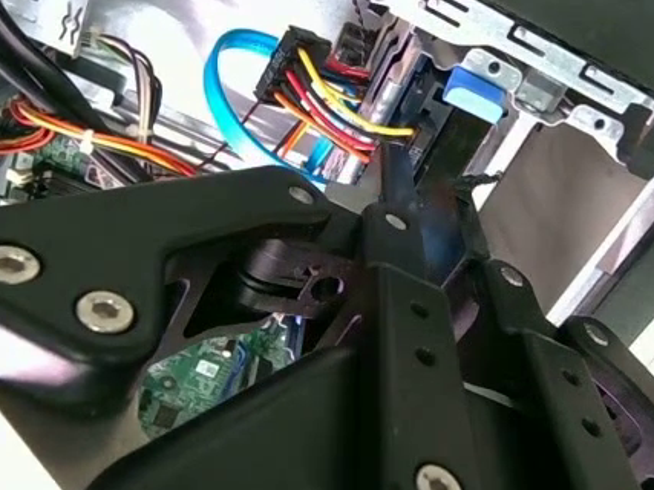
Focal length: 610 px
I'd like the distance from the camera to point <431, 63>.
~175 mm.
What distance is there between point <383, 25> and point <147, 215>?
~212 mm.
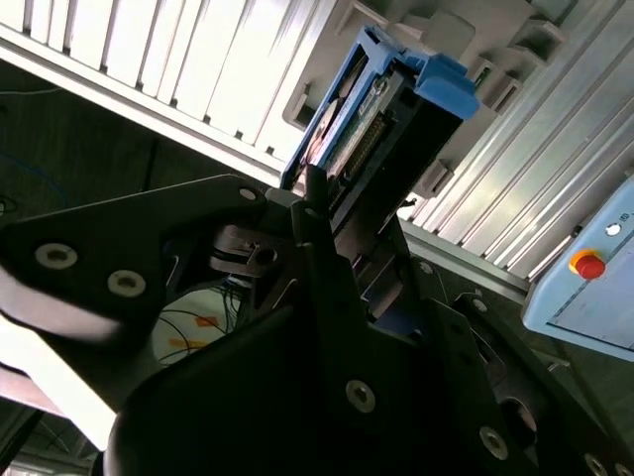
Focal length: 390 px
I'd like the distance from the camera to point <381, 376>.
~73 mm.
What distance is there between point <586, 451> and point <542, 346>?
~1740 mm.
